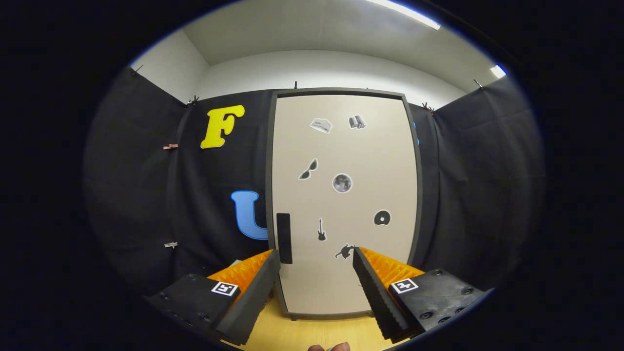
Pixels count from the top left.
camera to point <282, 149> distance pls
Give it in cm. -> Depth: 35 cm.
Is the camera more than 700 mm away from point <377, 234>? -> No.
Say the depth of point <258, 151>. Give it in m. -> Looks like 0.79 m.
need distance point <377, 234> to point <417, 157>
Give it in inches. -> Around 9 in, point to point.
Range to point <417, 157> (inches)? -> Close to 13 in.
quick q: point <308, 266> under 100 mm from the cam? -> No.
